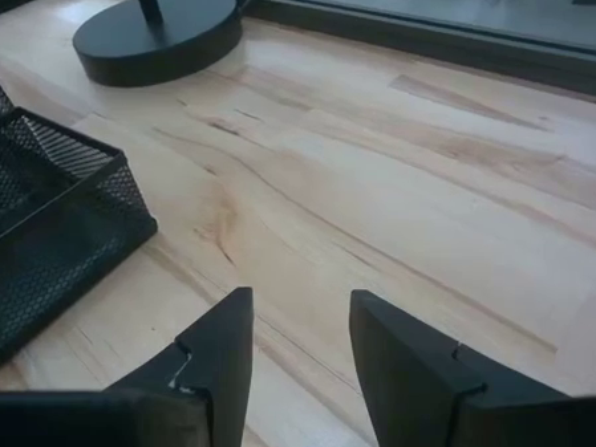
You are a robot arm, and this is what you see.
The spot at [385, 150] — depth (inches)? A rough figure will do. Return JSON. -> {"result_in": 10}
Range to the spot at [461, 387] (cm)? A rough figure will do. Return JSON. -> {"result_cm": 6}
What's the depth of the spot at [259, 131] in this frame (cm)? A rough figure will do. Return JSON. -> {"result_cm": 28}
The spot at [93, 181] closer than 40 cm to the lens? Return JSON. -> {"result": true}
